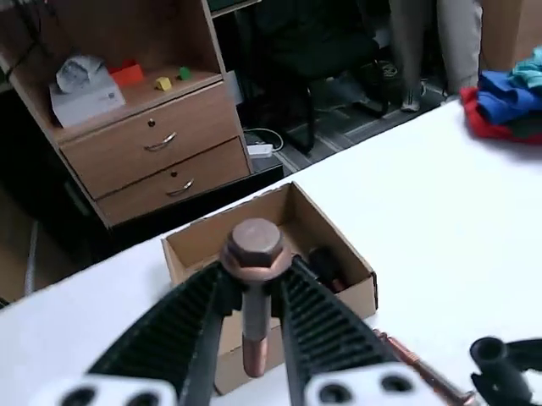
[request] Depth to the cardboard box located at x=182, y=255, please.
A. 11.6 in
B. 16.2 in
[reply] B.
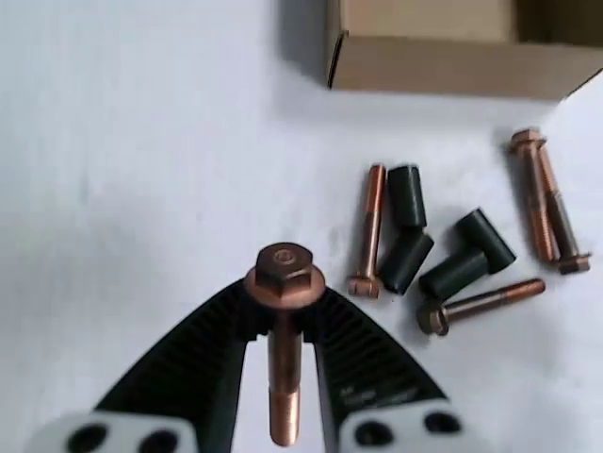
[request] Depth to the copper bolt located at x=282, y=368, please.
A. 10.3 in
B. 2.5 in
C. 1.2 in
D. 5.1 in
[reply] D.
